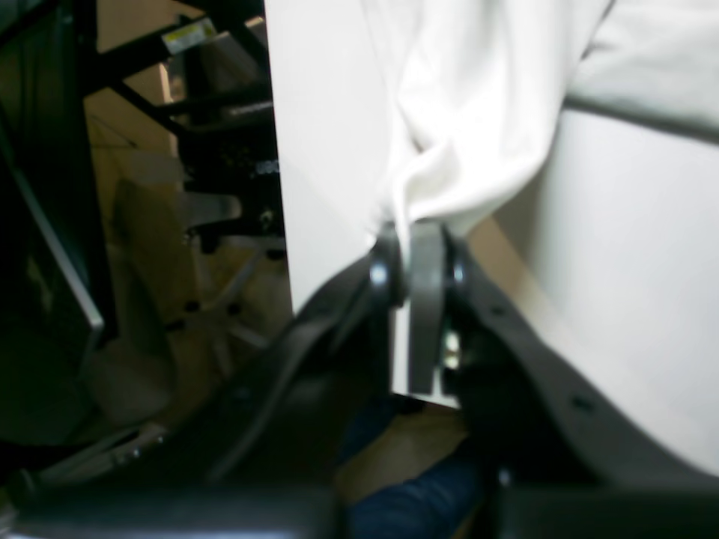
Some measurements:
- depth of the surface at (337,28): 31.5 cm.
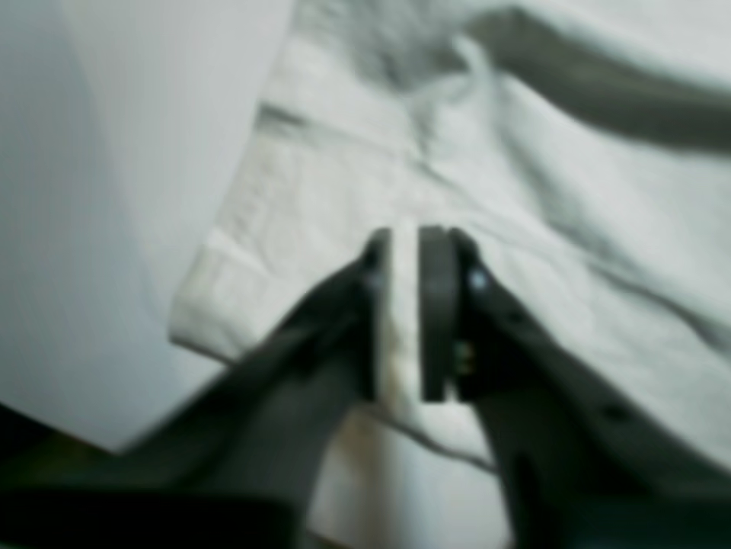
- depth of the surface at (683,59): 13.6 cm.
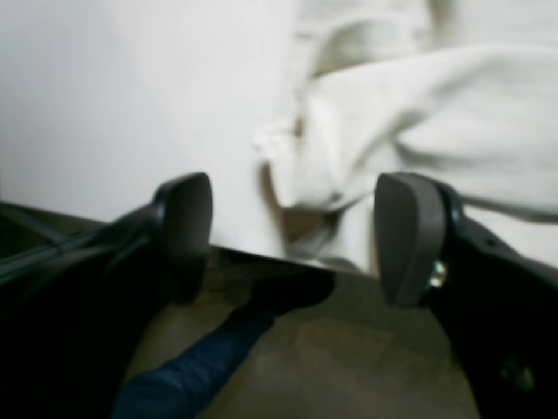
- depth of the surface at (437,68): 11.7 cm.
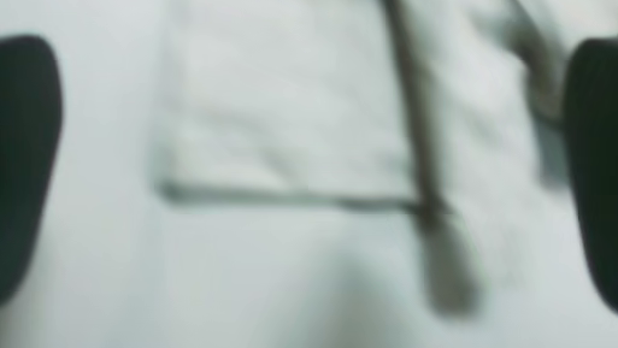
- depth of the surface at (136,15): 16.6 cm.
